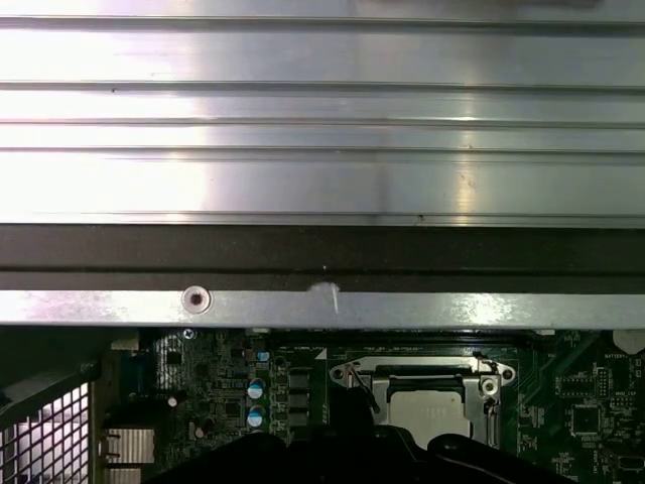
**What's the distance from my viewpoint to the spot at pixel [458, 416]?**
The spot at pixel [458, 416] appears at a camera distance of 21.2 cm.

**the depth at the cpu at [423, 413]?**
The depth of the cpu at [423, 413] is 21.2 cm.

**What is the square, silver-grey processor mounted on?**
It sits in a metal-framed socket on the green circuit board.

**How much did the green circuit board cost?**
Can't tell from the photo.

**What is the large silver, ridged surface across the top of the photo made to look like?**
It looks like a ridged metal panel or aluminium profile.

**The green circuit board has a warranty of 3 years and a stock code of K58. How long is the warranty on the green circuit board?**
The green circuit board's warranty is 3 years.

